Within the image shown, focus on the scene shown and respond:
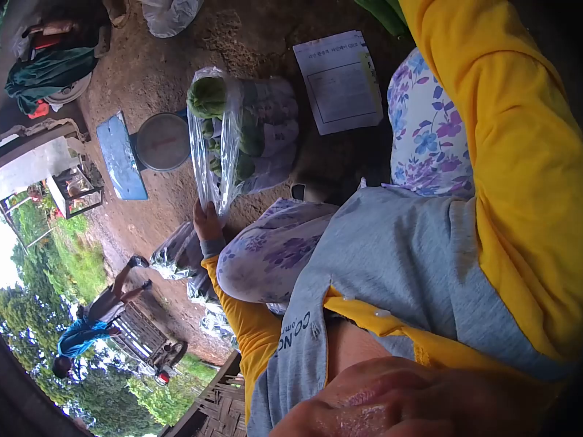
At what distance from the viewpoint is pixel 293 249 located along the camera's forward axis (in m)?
0.395

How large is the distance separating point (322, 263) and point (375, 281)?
0.086 m

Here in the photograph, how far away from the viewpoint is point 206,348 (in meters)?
2.400

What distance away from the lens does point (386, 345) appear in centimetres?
13.5

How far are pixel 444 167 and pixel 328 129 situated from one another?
447 mm

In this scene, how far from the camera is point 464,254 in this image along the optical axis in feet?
0.310

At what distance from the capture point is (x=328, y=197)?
0.669 meters

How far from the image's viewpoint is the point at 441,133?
0.177 metres

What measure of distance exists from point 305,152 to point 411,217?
527mm

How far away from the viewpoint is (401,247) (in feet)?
0.557

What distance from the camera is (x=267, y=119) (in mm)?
459

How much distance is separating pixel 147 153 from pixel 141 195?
0.505 feet

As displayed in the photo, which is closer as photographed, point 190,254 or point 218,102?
point 218,102

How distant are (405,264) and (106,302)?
7.202ft

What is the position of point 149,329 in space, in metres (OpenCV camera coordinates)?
(-1.658, 1.331, 2.026)

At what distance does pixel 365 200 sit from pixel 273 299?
240mm

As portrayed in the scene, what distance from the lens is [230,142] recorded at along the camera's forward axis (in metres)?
0.383

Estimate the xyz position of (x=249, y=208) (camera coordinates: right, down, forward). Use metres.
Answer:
(-0.160, -0.040, 0.851)

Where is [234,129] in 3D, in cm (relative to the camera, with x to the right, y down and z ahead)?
(-10.1, -16.2, 37.3)
